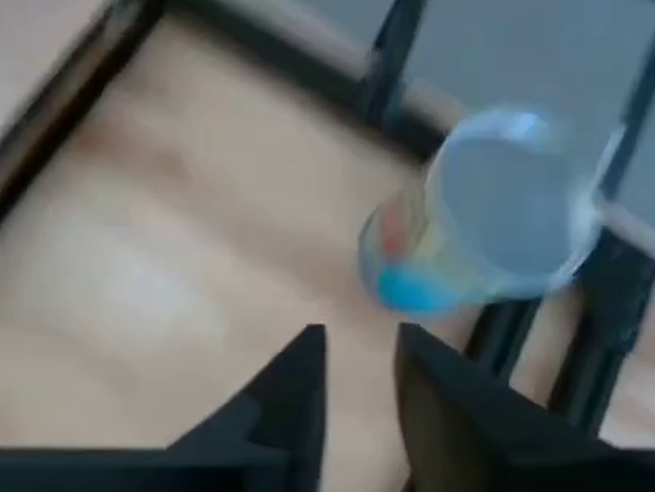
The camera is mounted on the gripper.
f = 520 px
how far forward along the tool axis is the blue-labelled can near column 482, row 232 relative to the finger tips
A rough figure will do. around 0.09 m
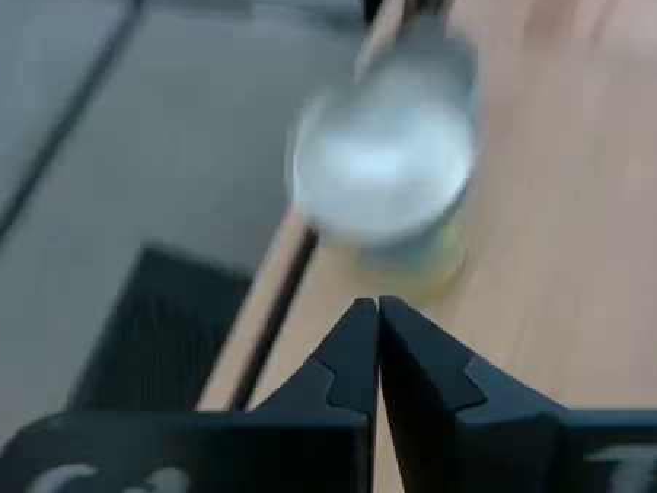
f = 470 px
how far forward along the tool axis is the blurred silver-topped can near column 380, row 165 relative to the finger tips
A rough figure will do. around 0.06 m
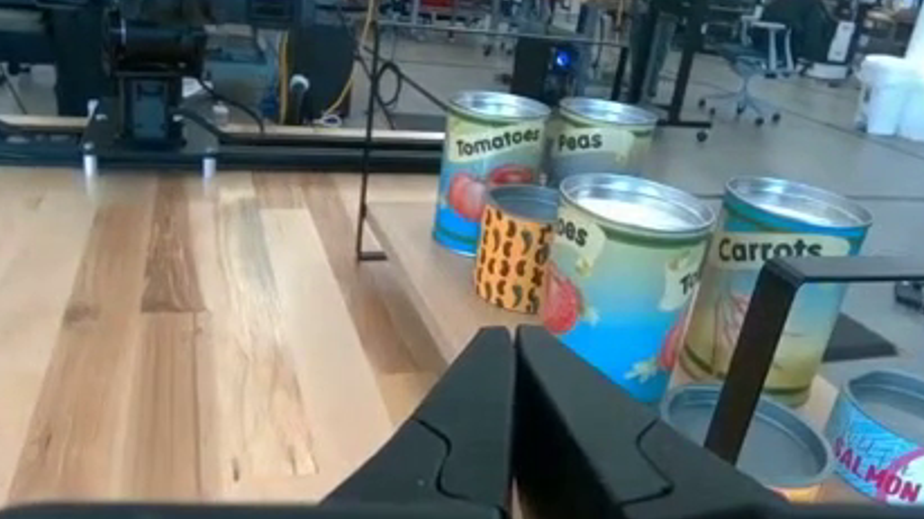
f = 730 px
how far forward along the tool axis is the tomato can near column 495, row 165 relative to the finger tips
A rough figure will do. around 0.36 m
